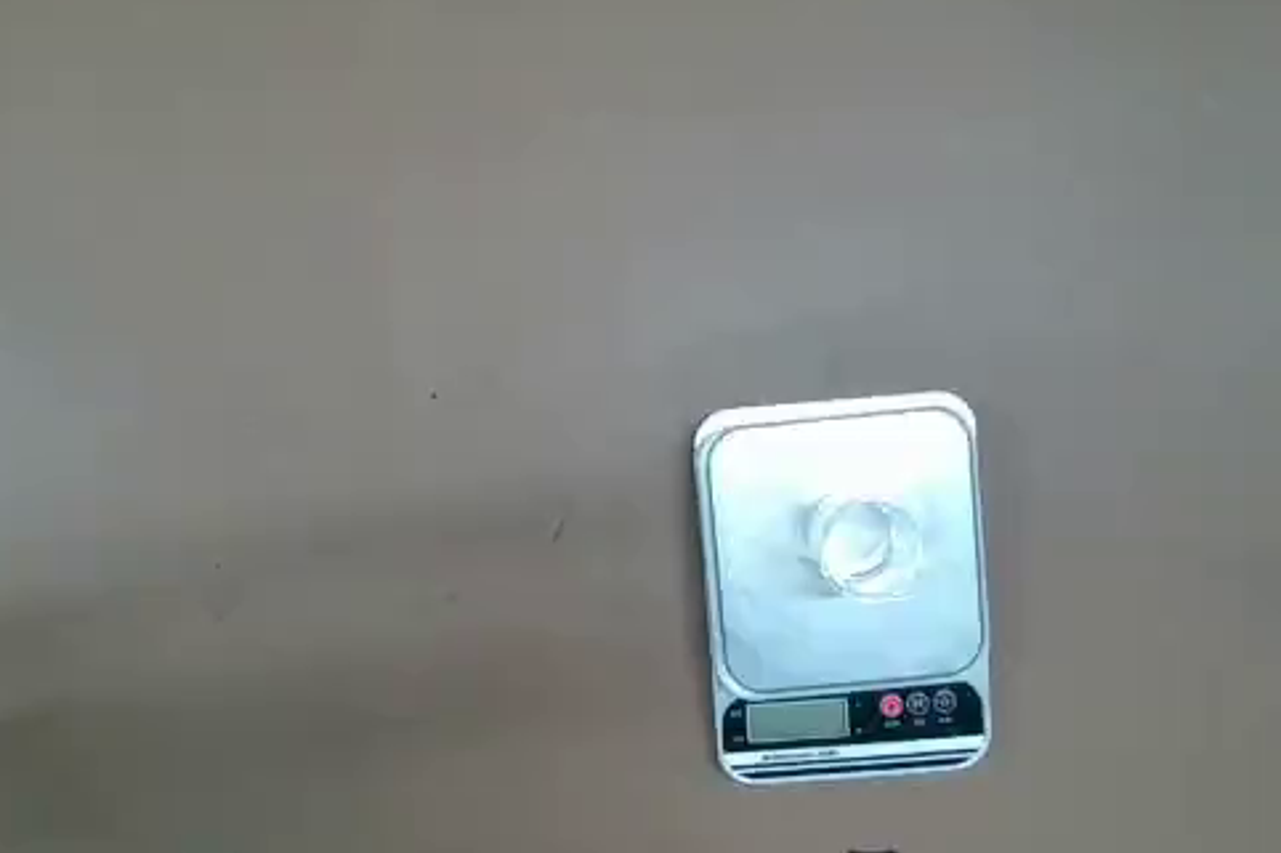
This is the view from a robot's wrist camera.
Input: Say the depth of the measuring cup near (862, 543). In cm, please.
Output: It's roughly 52.7 centimetres from the lens.
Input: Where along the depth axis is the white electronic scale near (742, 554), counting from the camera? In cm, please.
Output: The white electronic scale near (742, 554) sits about 53.2 centimetres away.
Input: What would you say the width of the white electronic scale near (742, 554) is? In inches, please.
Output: About 5.7 inches.
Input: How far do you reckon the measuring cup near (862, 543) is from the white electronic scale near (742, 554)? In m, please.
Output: Roughly 0.061 metres.
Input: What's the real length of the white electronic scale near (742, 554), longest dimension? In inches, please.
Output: I'd put the white electronic scale near (742, 554) at 8.0 inches.
